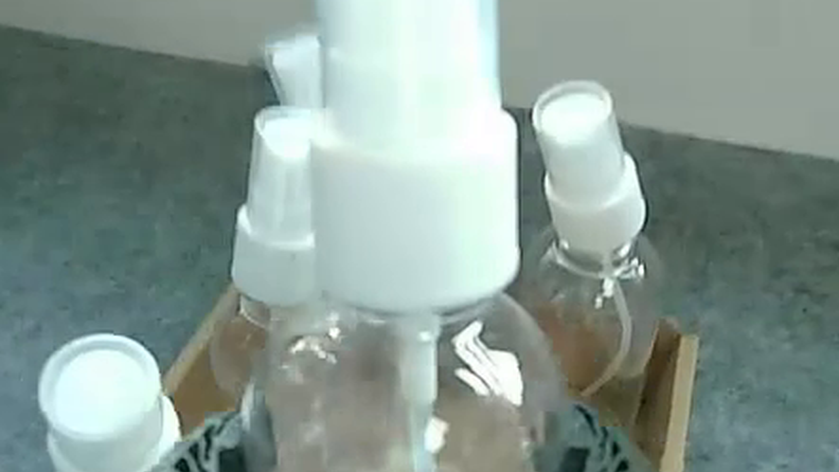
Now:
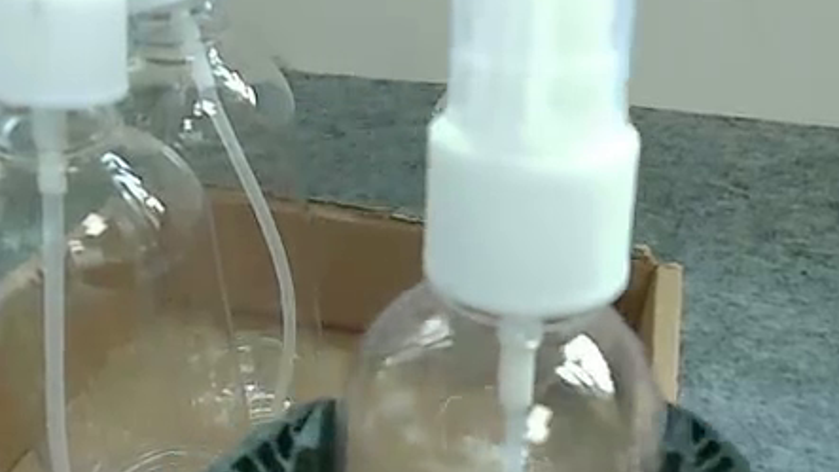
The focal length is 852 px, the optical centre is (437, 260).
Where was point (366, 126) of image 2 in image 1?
hidden
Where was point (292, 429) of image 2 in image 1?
on the gripper
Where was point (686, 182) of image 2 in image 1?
[719, 217]
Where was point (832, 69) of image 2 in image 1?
out of view
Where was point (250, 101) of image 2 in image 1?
moved
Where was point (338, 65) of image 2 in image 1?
hidden
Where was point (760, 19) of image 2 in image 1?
[794, 72]
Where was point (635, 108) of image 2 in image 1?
[682, 137]
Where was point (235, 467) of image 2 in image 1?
on the gripper
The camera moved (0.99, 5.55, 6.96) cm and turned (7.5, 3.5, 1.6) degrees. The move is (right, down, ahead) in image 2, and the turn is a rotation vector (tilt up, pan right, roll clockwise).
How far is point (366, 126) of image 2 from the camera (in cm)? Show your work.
Match in image 1: hidden, so can't triangulate
Depth by eye ≈ 34.6 cm
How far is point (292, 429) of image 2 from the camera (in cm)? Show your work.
Match in image 1: it moves with the camera, so can't triangulate
Depth by eye ≈ 11.2 cm
